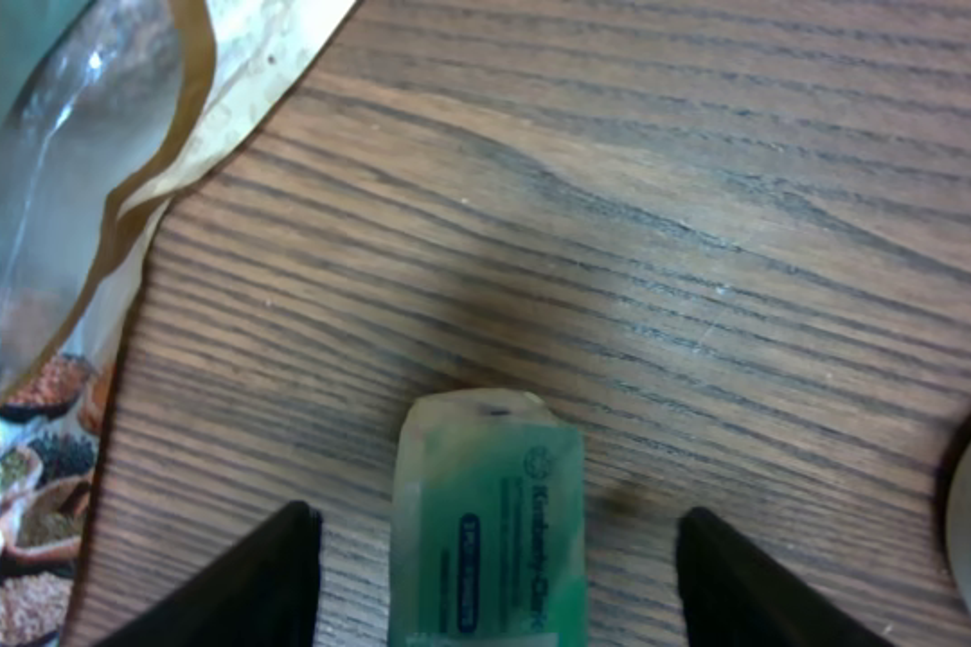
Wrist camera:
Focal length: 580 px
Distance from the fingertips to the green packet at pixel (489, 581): 2.3 centimetres.
